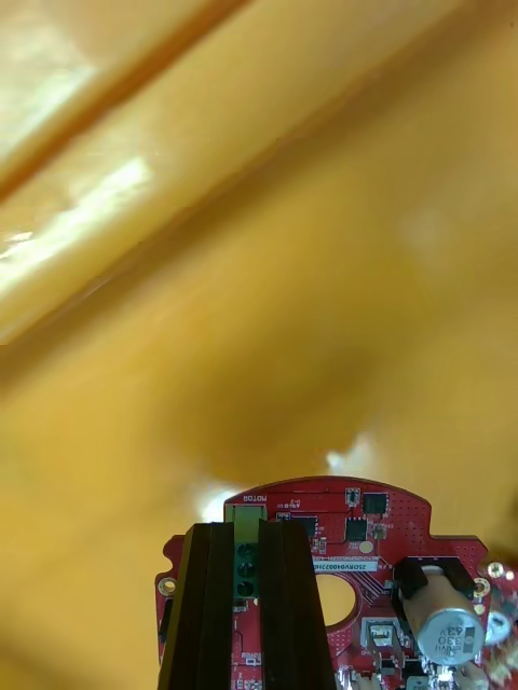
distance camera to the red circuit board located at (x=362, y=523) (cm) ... 11.5
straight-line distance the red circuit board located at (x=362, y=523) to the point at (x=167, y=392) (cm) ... 7.1
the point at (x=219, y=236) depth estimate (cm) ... 12.3
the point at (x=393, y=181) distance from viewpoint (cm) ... 12.2
